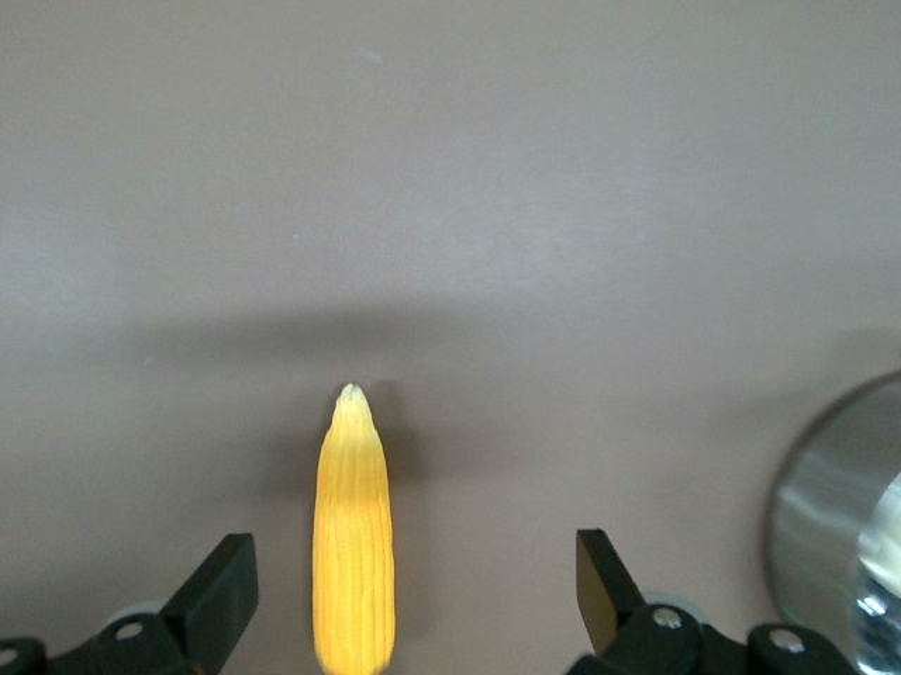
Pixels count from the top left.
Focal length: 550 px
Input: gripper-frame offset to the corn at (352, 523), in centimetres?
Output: Move 4.8 centimetres to the left, 6.9 centimetres down and 15.6 centimetres forward.
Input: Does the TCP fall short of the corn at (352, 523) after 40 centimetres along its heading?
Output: no
